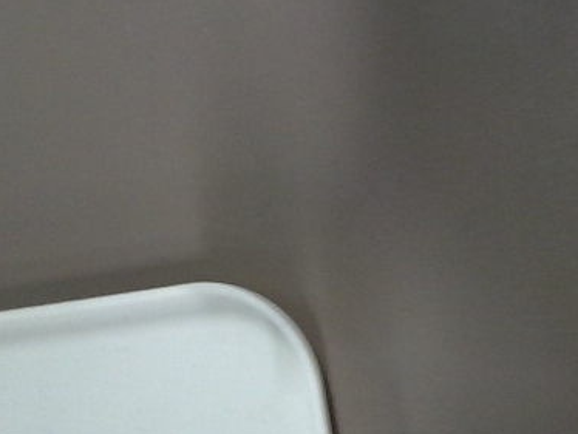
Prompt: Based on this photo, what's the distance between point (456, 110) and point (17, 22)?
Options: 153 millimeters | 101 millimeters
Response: 153 millimeters

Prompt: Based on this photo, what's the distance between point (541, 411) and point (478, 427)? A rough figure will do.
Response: 19 millimeters

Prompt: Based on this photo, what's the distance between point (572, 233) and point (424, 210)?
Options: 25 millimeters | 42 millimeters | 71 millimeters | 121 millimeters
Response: 42 millimeters

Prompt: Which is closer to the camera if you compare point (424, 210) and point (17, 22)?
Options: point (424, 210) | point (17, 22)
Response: point (424, 210)

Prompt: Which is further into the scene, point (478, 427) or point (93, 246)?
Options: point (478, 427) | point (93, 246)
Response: point (93, 246)

